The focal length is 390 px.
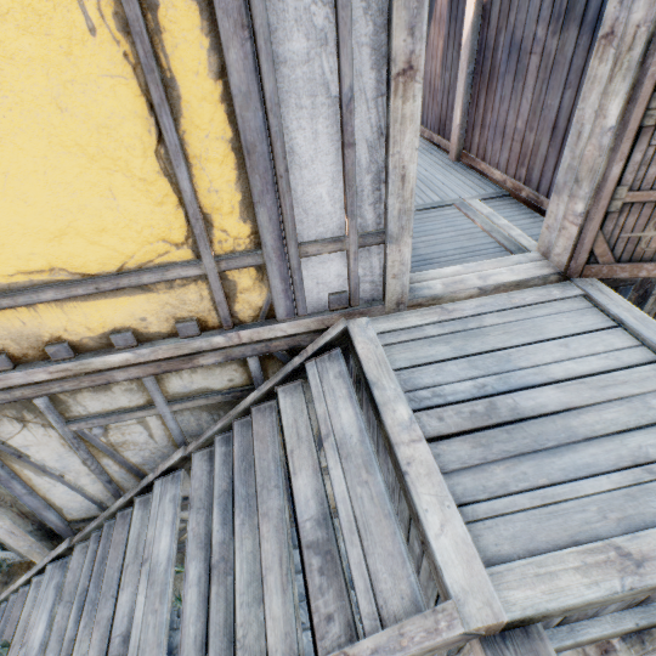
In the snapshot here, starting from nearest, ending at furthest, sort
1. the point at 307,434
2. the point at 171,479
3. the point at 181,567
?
1. the point at 307,434
2. the point at 171,479
3. the point at 181,567

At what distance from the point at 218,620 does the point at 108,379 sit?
1.66 meters

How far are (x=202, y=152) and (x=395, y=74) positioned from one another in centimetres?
105

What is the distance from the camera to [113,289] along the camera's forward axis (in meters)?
2.34

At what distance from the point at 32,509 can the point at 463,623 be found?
152 inches

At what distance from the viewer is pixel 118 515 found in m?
3.51

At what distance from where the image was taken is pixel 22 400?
8.80 ft

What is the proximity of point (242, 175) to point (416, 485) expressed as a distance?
1812mm

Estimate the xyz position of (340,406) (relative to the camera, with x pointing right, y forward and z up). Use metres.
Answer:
(0.07, 2.44, -0.48)

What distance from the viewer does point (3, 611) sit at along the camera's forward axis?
415 centimetres

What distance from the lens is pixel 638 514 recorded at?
1716 mm

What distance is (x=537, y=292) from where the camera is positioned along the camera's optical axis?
9.40 ft

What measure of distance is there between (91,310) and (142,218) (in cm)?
76

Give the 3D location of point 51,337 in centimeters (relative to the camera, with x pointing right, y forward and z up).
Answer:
(-183, 250, -6)

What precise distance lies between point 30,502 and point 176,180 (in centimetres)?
331

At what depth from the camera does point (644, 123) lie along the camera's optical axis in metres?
2.24

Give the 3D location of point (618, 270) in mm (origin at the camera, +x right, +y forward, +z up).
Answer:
(2077, 2866, 421)

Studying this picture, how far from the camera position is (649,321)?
2535mm

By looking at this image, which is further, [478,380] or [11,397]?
[11,397]

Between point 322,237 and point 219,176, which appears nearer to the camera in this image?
point 219,176

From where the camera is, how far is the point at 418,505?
1.76 metres

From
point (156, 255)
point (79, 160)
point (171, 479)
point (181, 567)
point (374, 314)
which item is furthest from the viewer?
point (181, 567)
